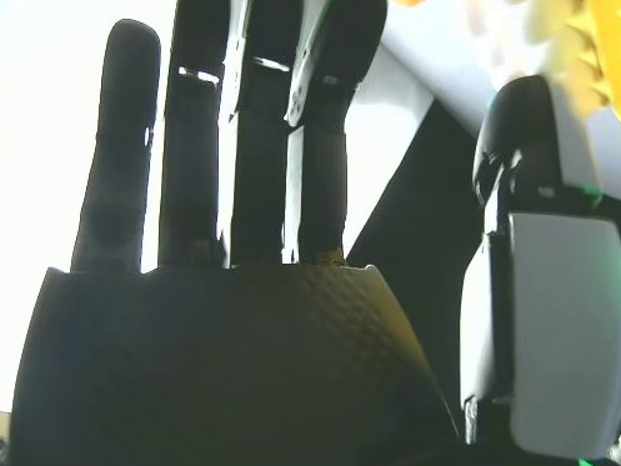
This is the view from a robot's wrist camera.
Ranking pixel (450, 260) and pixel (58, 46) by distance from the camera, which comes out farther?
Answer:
pixel (450, 260)
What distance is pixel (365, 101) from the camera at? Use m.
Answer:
0.598
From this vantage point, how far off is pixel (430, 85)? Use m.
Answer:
0.623
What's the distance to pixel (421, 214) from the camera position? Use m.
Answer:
0.782
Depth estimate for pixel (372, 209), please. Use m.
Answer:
0.765
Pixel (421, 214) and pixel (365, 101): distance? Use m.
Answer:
0.281
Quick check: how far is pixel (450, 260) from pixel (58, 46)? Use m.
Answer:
0.717
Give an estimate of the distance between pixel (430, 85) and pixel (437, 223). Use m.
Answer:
0.281
